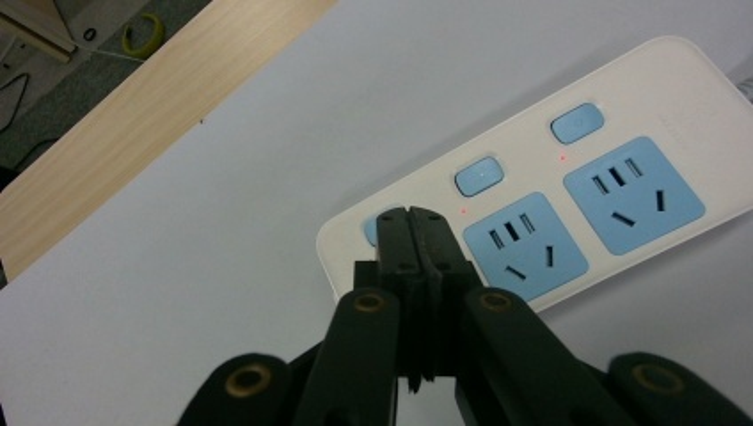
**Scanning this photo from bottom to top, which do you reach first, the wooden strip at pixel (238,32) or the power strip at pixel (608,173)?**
The power strip

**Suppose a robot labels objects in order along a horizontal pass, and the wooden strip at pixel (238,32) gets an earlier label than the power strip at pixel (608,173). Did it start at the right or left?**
Left

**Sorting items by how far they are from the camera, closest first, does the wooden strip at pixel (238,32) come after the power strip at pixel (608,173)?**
Yes

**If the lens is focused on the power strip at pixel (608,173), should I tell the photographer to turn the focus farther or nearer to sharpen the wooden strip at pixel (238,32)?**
Farther

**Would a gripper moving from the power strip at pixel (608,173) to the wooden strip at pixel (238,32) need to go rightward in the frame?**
No

